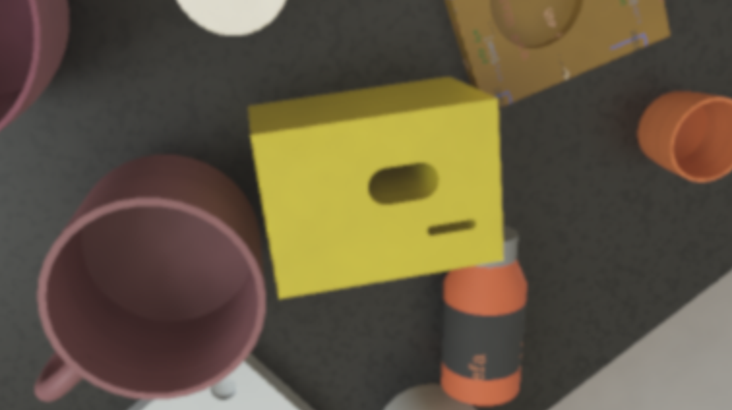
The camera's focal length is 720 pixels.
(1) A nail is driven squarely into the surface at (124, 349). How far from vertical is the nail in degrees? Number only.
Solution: 90
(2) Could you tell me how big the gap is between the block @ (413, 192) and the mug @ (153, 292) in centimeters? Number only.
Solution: 0.5
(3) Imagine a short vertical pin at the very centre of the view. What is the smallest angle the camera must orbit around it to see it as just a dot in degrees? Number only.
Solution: 19
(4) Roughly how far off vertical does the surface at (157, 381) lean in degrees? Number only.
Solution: 0
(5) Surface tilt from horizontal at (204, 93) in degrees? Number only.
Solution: 0
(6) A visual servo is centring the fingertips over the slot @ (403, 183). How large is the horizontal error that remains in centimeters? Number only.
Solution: 5.0
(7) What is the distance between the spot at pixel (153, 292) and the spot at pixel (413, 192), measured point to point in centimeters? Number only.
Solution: 14.9
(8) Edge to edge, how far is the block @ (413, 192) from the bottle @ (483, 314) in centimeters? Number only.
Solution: 0.4
